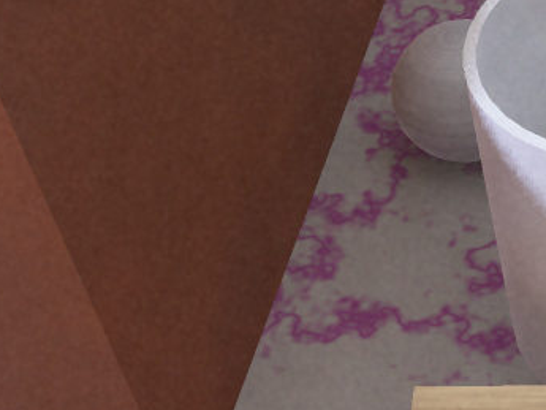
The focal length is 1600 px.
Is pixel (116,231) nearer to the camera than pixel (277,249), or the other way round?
pixel (116,231)
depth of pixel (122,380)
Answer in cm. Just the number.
38.1
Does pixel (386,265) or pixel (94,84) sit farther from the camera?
pixel (386,265)
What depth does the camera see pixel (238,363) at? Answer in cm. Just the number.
44.8
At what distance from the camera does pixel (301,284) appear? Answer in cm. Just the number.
47.5
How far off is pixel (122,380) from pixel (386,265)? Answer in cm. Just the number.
11.7
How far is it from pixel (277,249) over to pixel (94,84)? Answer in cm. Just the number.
13.0
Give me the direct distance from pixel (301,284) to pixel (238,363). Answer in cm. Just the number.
3.8
